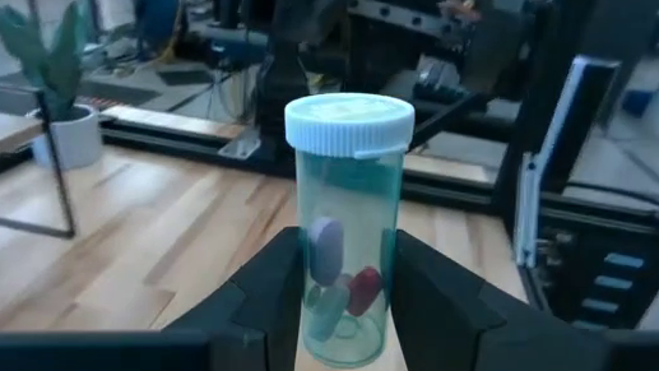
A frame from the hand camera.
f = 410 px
The green bottle located at column 344, row 233 — depth? Measure in centimetres. ~9.1 cm.
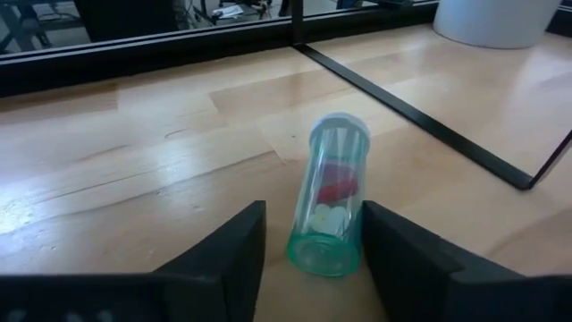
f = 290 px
Point column 347, row 268 — depth? Measure in centimetres. ~9.5 cm.
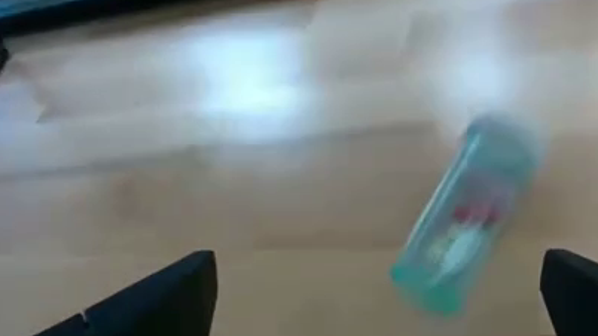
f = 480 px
The small green-tinted vial located at column 464, row 235 — depth? Measure in centimetres. ~14.9 cm.
